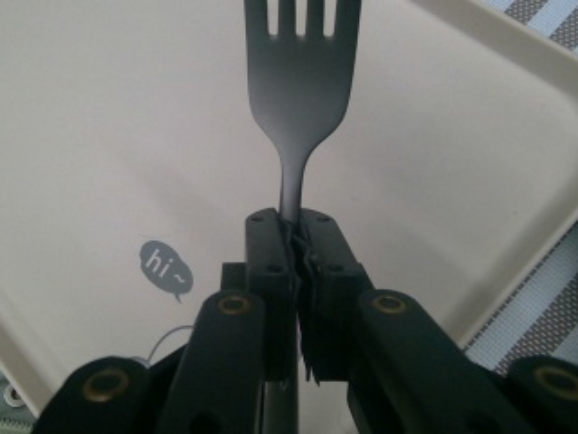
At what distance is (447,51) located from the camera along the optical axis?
0.19 meters

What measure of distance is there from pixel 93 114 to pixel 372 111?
14.6cm

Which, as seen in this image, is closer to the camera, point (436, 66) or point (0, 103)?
point (436, 66)

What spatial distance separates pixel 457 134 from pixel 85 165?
183 mm

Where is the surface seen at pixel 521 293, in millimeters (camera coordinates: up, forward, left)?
(-31, 168, -94)

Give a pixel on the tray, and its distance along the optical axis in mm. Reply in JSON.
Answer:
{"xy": [53, 136], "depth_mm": 204}

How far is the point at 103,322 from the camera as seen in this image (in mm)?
181

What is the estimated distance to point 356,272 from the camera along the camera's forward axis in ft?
0.26

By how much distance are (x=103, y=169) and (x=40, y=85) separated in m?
0.07

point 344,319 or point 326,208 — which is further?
point 326,208

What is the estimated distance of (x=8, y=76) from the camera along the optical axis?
21.5cm

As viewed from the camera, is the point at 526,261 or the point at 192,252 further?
the point at 192,252

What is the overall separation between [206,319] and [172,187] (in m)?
0.13

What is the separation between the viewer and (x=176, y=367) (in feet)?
0.21

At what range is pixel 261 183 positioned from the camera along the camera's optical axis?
0.19 meters

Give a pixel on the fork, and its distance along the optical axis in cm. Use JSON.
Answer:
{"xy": [300, 82], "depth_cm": 10.0}

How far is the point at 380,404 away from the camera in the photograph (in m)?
0.07

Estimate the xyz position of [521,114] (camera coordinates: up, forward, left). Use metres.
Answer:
(0.044, 0.179, -0.100)

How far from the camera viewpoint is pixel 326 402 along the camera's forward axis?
0.539 ft
